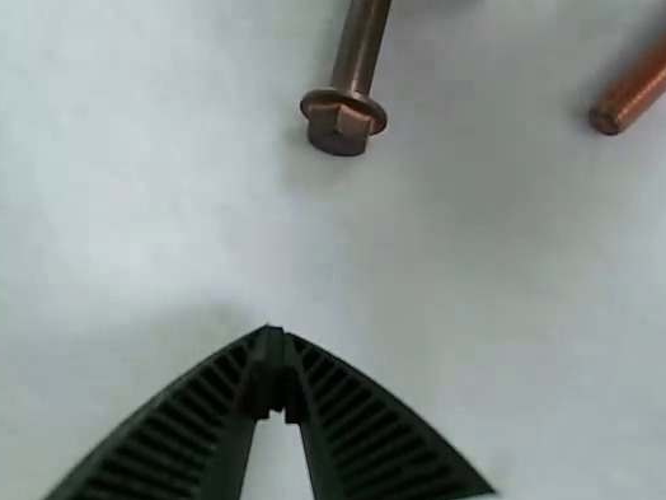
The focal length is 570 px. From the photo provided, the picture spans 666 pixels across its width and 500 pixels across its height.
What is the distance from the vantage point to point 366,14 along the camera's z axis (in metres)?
0.139

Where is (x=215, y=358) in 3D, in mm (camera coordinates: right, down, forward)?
(-24, 22, 114)

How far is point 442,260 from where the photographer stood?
140 millimetres

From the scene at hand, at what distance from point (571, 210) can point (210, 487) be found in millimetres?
105

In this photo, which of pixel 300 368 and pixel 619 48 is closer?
pixel 300 368

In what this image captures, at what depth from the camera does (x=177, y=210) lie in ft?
0.465

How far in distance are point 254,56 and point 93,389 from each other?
0.301ft

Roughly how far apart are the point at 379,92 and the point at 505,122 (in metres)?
0.032

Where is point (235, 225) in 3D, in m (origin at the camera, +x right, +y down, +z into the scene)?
(-0.024, -0.006, 0.141)

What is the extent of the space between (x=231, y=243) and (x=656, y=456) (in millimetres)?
110

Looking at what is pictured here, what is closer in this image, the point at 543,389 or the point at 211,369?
the point at 211,369

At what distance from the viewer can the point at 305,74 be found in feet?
0.481

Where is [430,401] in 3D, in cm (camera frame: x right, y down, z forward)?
(2.3, 3.6, 13.5)

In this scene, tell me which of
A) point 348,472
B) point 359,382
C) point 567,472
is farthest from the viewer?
point 567,472

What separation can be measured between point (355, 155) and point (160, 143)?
4.9 cm

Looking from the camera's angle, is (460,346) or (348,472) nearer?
(348,472)

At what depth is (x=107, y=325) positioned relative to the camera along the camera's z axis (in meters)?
0.138

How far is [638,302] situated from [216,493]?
0.350ft

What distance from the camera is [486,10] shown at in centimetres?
14.9

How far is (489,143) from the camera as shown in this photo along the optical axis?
14.4cm

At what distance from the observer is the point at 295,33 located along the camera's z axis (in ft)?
0.486

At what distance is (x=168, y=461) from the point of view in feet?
0.285

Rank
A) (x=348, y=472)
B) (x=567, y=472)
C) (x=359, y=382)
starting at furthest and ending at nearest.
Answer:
(x=567, y=472)
(x=359, y=382)
(x=348, y=472)
